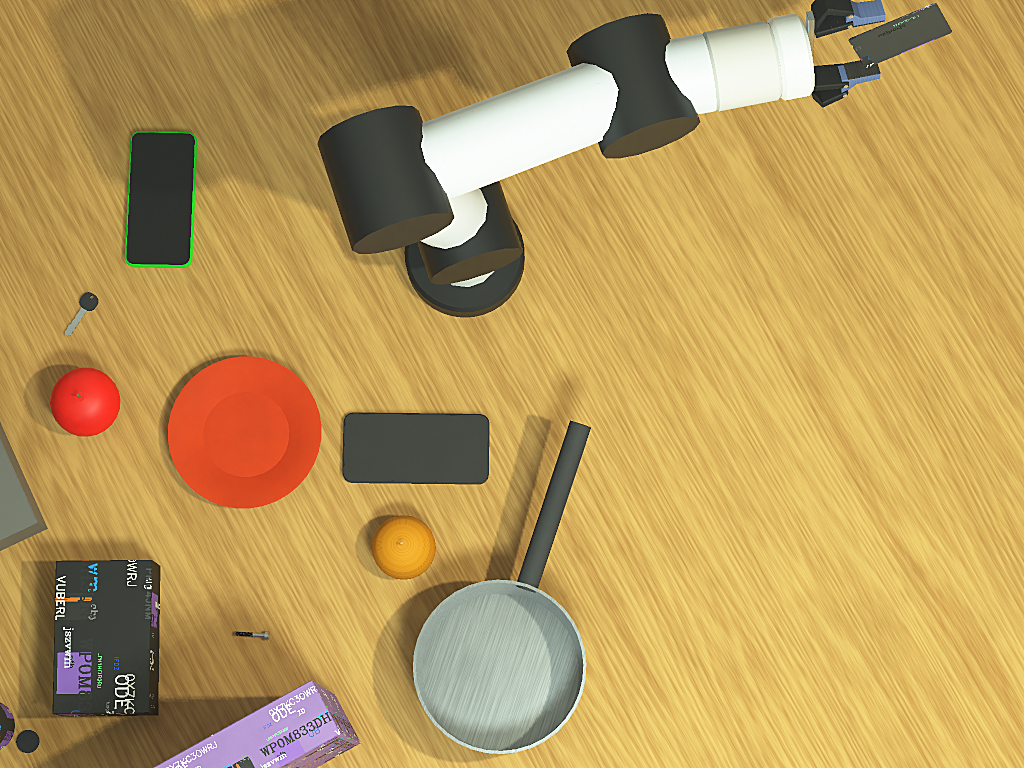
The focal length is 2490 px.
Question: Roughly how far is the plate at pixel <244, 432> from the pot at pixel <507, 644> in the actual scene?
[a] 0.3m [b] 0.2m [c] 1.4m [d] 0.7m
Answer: a

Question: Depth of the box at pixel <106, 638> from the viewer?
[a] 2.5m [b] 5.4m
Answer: a

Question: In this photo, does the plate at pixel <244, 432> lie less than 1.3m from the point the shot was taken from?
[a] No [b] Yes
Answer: a

